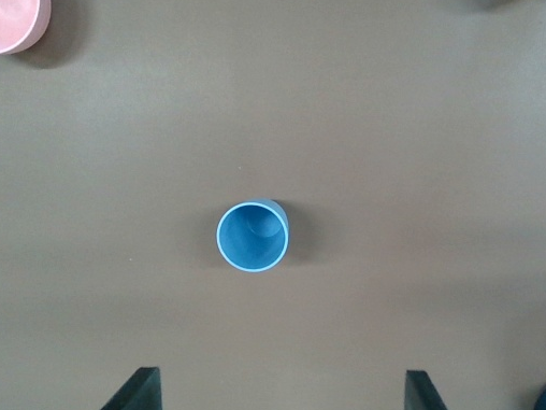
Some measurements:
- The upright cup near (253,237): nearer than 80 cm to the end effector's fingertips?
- Yes
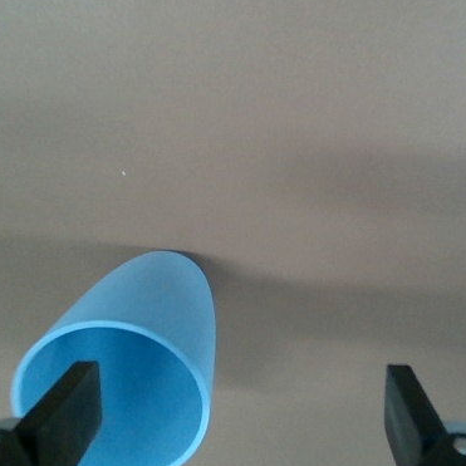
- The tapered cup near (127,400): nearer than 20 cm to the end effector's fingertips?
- Yes
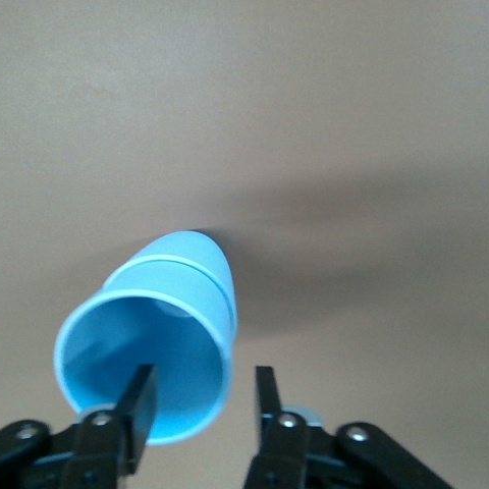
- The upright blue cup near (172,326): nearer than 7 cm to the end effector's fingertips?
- No
